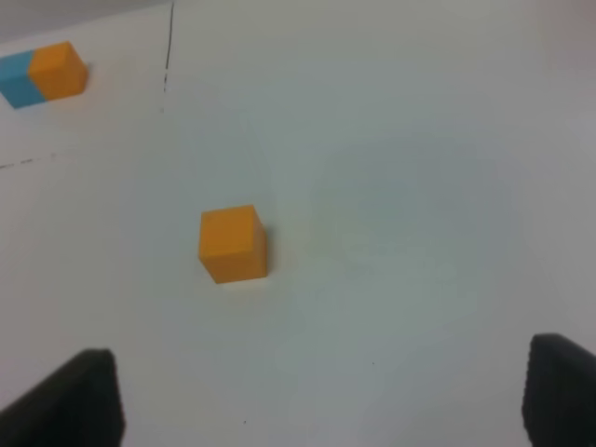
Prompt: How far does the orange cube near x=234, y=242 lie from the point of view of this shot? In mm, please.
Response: 347

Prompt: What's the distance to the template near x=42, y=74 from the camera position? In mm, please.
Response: 498

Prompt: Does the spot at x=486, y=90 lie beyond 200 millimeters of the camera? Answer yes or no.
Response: Yes

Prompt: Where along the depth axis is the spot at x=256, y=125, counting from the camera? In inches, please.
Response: 18.1

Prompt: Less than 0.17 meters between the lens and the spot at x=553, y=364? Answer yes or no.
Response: Yes

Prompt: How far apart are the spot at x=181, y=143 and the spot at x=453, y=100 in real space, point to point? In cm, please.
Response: 21.7

